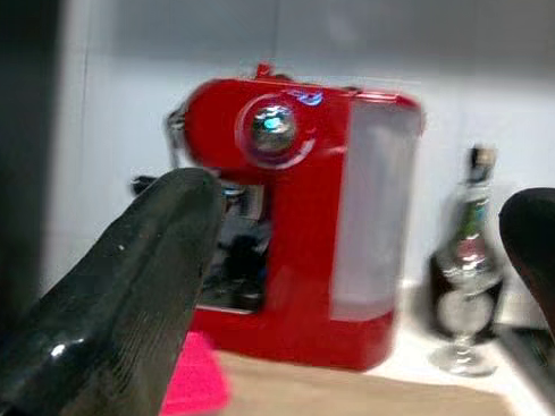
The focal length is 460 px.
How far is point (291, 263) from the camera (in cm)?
45.8
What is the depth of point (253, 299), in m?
0.479
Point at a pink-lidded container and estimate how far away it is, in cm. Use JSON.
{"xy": [198, 392], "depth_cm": 26.3}
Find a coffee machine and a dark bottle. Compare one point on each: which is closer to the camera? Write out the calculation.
Coffee machine: pixel (311, 160), depth ≈ 45.5 cm
Dark bottle: pixel (468, 251), depth ≈ 53.5 cm
Compare the depths: 45.5 < 53.5
Closer: coffee machine
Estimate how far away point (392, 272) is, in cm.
49.0
